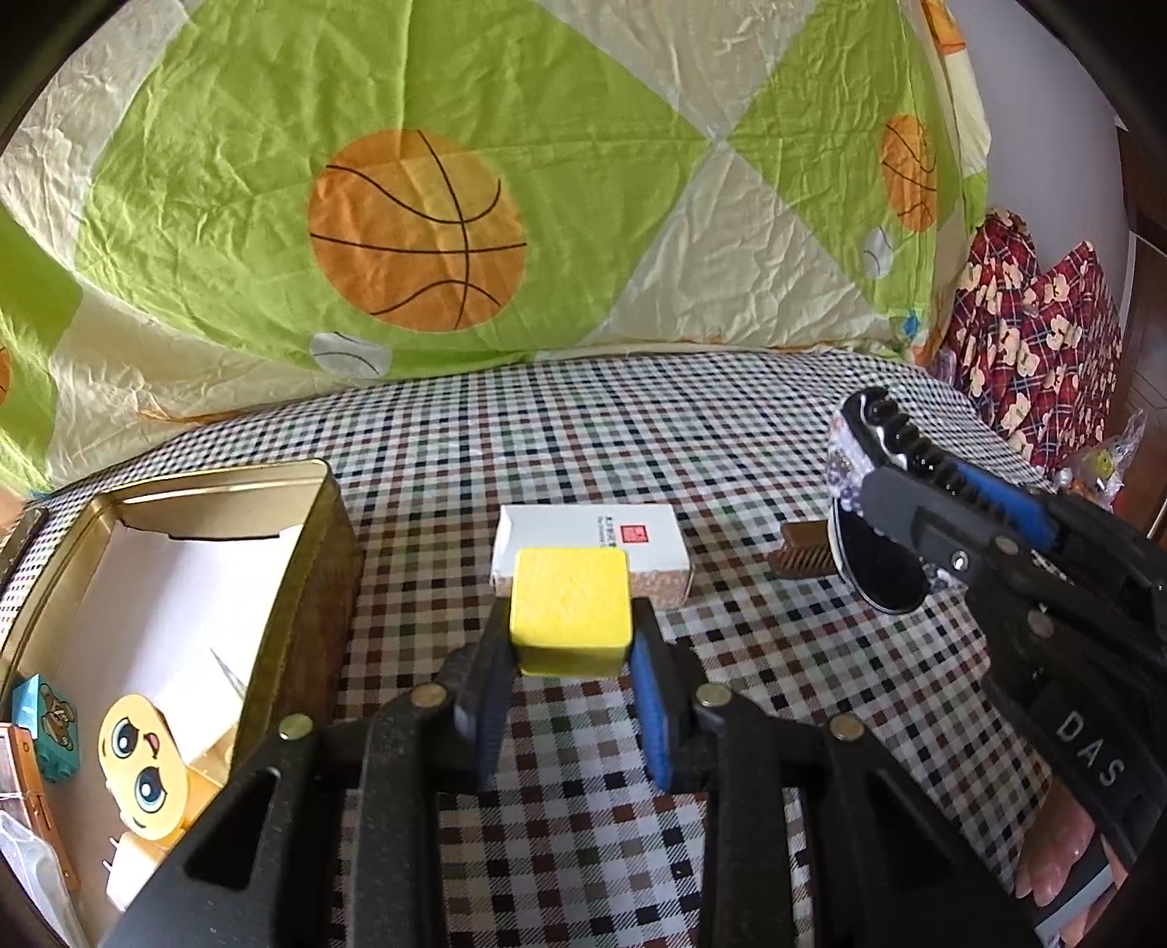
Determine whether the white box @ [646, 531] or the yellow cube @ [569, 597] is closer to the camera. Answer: The yellow cube.
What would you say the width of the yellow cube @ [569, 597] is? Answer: 2.9 cm.
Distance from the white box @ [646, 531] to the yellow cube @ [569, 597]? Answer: 8.1 cm.
